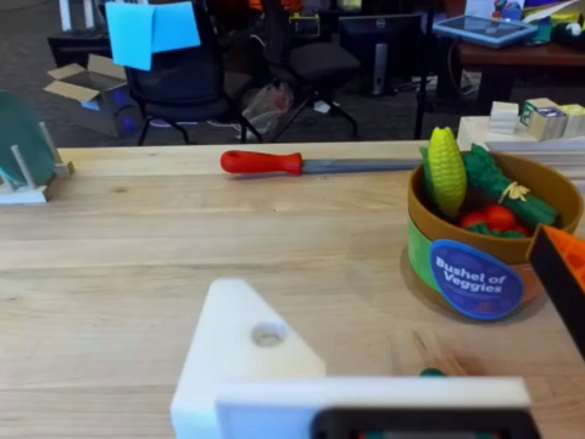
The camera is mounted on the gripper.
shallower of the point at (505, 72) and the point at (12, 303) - The point at (12, 303).
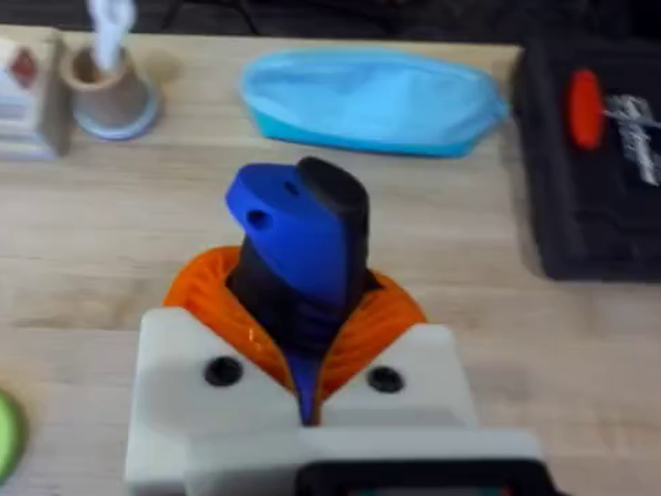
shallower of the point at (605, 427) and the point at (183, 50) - The point at (605, 427).
